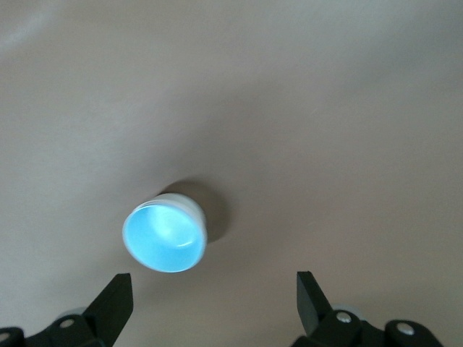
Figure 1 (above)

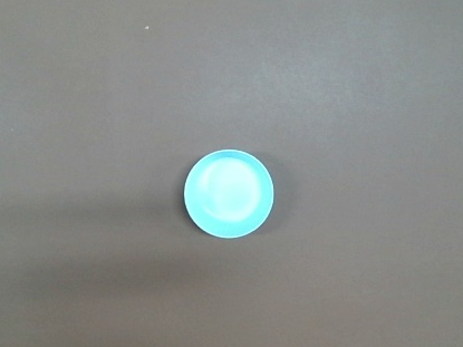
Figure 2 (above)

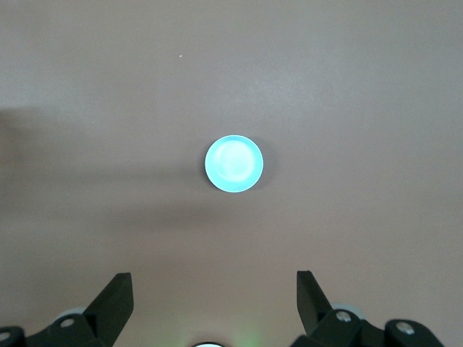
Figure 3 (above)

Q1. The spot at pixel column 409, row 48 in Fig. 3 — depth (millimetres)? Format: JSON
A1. {"answer_mm": 570}

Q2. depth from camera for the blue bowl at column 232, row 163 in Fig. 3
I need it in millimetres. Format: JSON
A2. {"answer_mm": 599}

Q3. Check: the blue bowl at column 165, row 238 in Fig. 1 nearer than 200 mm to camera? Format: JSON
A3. {"answer": false}

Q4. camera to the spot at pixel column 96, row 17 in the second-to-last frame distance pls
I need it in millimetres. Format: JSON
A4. {"answer_mm": 590}

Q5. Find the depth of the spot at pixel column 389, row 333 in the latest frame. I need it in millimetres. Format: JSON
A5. {"answer_mm": 95}

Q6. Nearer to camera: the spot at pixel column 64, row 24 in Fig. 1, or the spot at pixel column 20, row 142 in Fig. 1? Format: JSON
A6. {"answer": "spot at pixel column 64, row 24 in Fig. 1"}

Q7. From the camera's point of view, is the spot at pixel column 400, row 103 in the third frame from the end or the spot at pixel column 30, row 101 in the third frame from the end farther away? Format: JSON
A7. {"answer": "spot at pixel column 30, row 101 in the third frame from the end"}

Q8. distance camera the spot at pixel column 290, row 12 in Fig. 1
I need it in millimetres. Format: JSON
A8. {"answer_mm": 318}

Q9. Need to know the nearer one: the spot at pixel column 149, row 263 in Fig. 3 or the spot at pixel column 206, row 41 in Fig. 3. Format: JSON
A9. {"answer": "spot at pixel column 206, row 41 in Fig. 3"}

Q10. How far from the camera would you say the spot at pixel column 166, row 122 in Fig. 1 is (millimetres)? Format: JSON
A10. {"answer_mm": 389}

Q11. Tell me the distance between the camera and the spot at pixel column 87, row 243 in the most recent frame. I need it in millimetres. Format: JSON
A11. {"answer_mm": 645}

